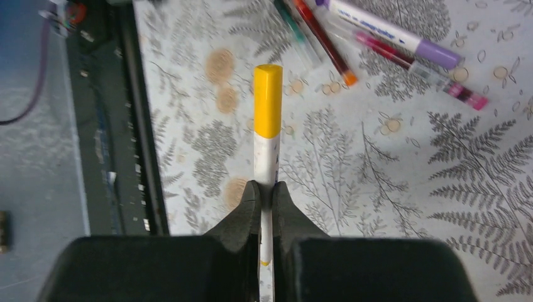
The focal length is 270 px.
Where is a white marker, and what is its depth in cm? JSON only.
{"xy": [267, 72], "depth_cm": 10.9}
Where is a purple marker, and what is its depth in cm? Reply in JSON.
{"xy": [420, 46], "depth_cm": 21.1}
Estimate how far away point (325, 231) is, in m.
0.249
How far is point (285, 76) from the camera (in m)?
0.270
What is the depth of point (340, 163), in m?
0.245
